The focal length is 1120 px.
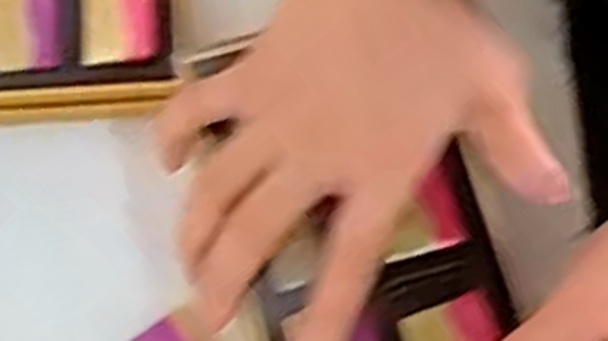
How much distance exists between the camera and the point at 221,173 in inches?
16.22

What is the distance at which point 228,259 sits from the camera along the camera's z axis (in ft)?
1.360

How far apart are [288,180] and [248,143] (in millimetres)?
20

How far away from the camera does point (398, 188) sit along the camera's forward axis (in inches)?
15.85

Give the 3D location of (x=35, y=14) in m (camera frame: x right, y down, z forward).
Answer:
(-0.120, -0.070, 0.488)

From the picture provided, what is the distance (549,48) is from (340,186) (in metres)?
0.168

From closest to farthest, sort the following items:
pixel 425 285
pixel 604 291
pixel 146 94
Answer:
pixel 604 291 → pixel 425 285 → pixel 146 94

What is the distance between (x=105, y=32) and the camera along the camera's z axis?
1.600ft

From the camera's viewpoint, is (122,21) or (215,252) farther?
(122,21)

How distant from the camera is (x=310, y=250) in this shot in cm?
41.9

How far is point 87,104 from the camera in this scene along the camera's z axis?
0.490m

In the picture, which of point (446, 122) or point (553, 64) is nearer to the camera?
point (446, 122)

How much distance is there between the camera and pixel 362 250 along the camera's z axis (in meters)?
0.406

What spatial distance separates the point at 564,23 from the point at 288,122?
18.7cm

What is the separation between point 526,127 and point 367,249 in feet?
0.240

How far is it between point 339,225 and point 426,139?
0.044 meters

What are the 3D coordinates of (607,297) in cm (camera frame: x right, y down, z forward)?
(10.0, 4.2, 38.0)

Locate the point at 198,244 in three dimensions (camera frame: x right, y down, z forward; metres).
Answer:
(-0.040, 0.028, 0.421)

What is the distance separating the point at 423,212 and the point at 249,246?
0.225ft

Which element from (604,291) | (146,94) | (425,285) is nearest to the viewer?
(604,291)

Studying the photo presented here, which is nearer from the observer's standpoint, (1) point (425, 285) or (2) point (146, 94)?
(1) point (425, 285)

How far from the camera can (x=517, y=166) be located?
414 mm

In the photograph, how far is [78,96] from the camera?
486 millimetres
